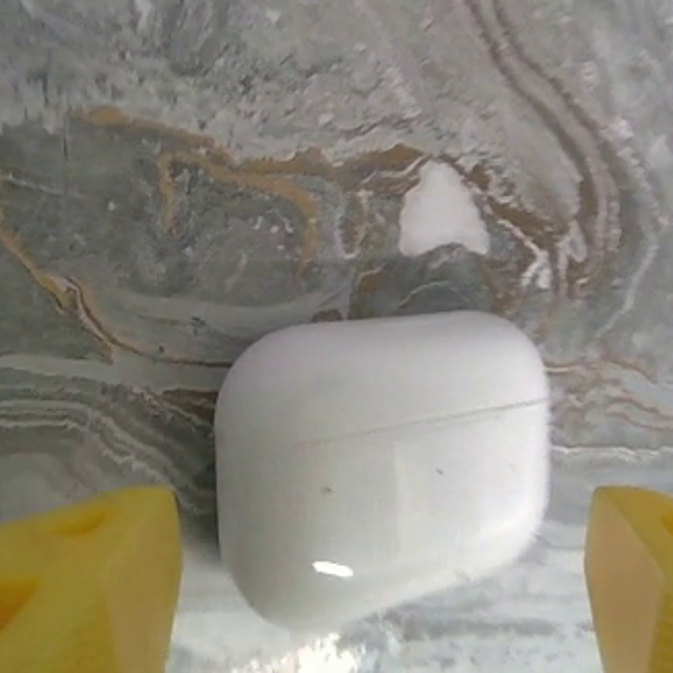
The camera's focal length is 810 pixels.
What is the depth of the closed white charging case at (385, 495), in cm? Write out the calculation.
Actual span ≈ 4.3 cm
Endpoints: (371, 318), (395, 604)
Span in pixels = √((395 - 371)² + (604 - 318)²) = 287 px
Distance = focal length × actual span / span in pixels = 810 × 4.3 / 287 = 12.1 cm
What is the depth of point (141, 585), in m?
0.077
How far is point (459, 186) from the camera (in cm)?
15.6
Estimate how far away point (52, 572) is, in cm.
6.8
